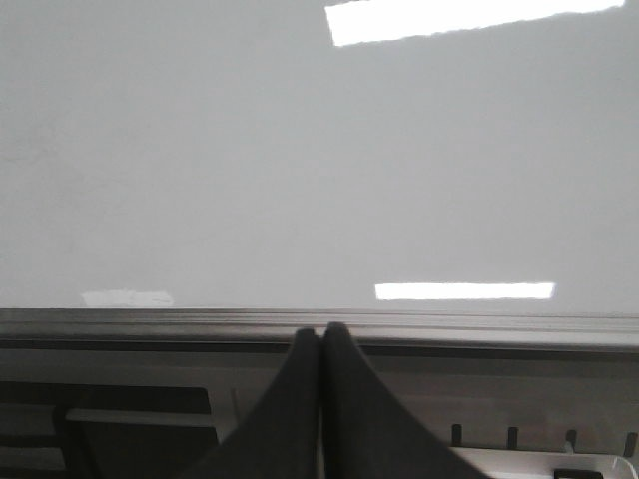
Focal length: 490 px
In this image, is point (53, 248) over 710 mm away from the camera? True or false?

False.

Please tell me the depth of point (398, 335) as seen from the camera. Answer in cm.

29.4 cm.

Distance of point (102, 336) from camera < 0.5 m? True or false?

True.

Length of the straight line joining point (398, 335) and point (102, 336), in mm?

197 mm.

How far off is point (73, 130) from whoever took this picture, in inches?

14.3 in.

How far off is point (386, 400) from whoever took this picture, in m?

0.081 m.

